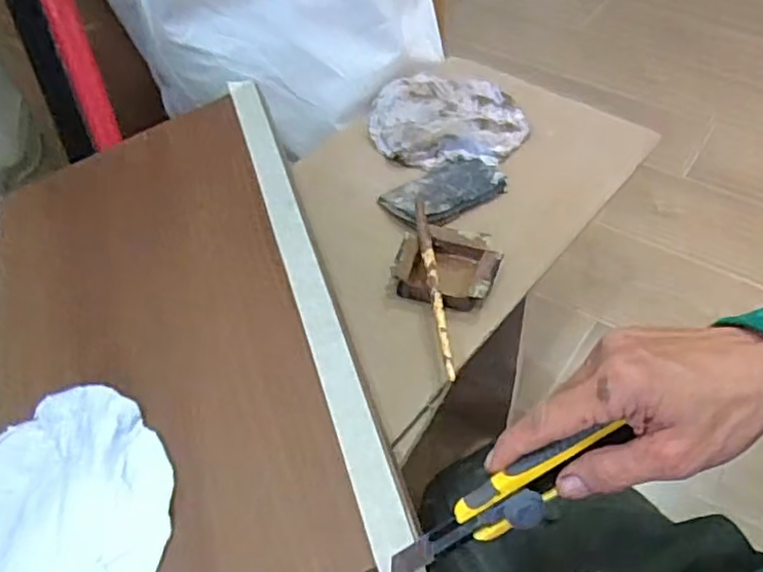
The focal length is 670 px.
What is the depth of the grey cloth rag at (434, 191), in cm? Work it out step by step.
Opposite edges: (393, 216), (497, 167)
True size ≈ 11.9 cm
Apparent size = √((497 − 393)² + (216 − 167)²) = 115 px
Depth = focal length × true size / apparent size = 670 × 11.9 / 115 = 69.3 cm
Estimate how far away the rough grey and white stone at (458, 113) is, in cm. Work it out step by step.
Opposite edges: (366, 120), (528, 120)
True size ≈ 18.5 cm
Apparent size = 528 − 366 = 162 px
Depth = focal length × true size / apparent size = 670 × 18.5 / 162 = 76.5 cm
